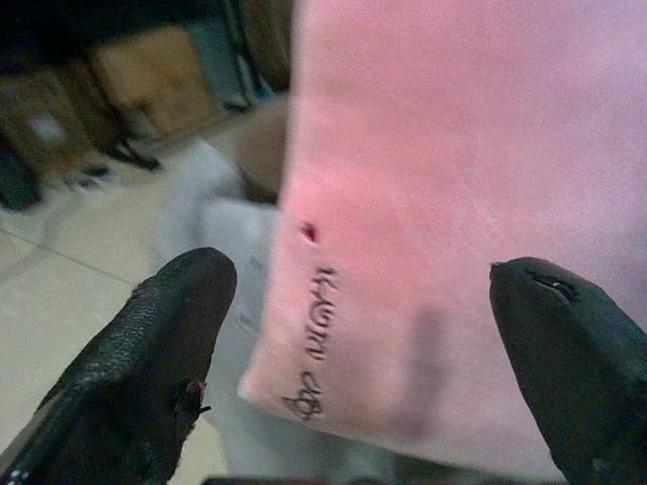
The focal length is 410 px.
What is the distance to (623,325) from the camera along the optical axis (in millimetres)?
68

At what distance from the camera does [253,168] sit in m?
0.541

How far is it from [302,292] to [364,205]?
0.055m

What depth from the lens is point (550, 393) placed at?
3.11 inches

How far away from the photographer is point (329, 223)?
0.608 ft

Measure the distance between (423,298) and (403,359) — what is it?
3.3 centimetres

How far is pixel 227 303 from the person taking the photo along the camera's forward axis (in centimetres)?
10.0

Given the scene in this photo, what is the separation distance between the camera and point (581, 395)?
0.227ft

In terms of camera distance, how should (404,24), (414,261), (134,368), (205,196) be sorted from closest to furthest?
(134,368) < (404,24) < (414,261) < (205,196)

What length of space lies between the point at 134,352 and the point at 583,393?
7.3 cm

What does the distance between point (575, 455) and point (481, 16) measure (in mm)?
131

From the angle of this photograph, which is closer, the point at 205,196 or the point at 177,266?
the point at 177,266

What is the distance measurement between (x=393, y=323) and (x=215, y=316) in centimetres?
11.5

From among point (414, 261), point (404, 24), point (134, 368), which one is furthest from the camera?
point (414, 261)

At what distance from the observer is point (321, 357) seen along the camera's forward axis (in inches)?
8.23

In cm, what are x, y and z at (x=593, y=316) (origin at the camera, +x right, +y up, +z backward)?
(4.5, -1.3, -7.0)

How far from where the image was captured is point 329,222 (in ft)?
0.608

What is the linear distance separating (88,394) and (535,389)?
0.267ft

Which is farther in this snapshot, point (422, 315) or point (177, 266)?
point (422, 315)

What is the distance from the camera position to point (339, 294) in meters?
0.193

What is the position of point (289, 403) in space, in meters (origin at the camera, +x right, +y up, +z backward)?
(-0.021, -0.089, -0.226)

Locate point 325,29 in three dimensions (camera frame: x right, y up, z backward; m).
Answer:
(-0.001, 0.081, -0.159)

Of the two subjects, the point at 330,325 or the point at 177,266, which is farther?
the point at 330,325
